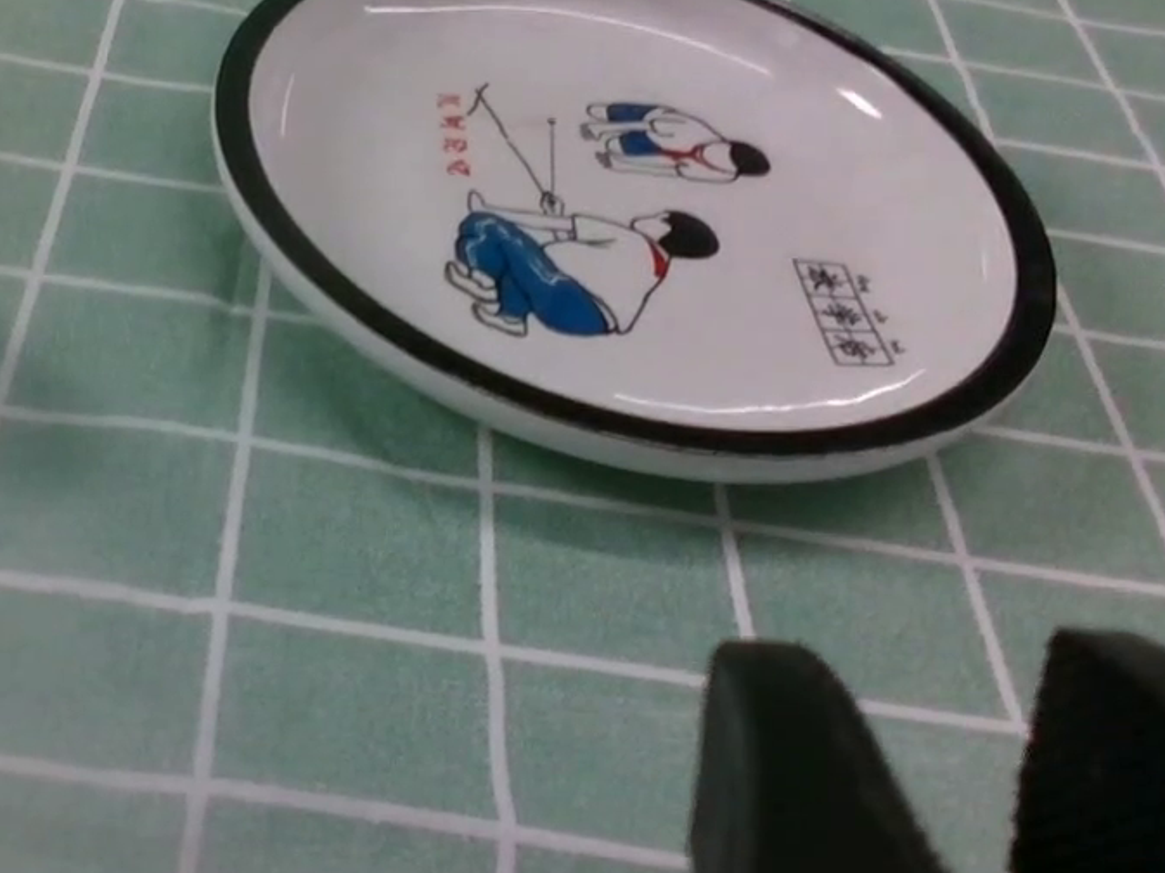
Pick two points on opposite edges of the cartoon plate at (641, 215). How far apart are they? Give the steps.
True span ≈ 18.6 cm
Edge pixels: (221, 81), (1046, 342)
Span in pixels = √((1046 - 221)² + (342 - 81)²) = 865 px
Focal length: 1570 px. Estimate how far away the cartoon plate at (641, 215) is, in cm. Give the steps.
Depth = focal length · true span / span in pixels = 1570 · 18.6 / 865 = 33.8 cm
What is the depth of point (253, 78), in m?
0.354
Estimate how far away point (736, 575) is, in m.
0.300
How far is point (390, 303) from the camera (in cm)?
33.0
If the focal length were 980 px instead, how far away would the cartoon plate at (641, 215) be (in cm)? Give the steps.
Depth = focal length · true span / span in pixels = 980 · 18.6 / 865 = 21.1 cm
